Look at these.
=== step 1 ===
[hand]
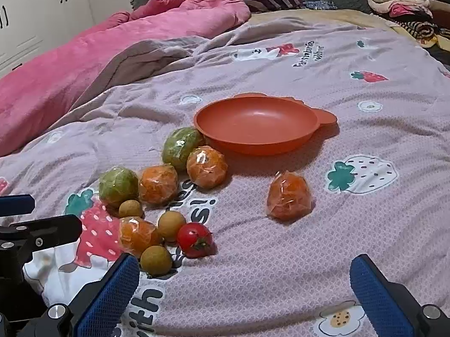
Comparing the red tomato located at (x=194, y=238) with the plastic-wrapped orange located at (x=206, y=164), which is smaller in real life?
the red tomato
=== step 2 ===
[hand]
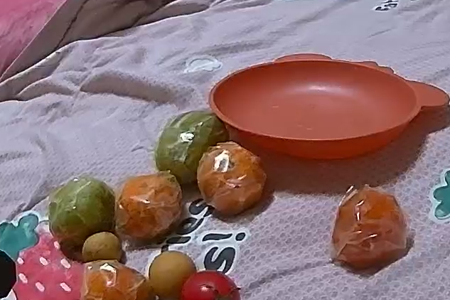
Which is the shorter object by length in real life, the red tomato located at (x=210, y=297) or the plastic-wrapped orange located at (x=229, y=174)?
the red tomato
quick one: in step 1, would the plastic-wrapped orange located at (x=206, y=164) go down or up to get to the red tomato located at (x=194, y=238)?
down
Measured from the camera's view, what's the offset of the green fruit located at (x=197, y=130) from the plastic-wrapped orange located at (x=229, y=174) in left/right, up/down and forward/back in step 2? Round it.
2 cm to the left, 3 cm up, 2 cm forward
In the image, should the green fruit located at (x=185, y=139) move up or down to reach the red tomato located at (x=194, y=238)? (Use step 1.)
down
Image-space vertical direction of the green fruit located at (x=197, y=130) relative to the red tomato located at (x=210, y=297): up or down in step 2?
up
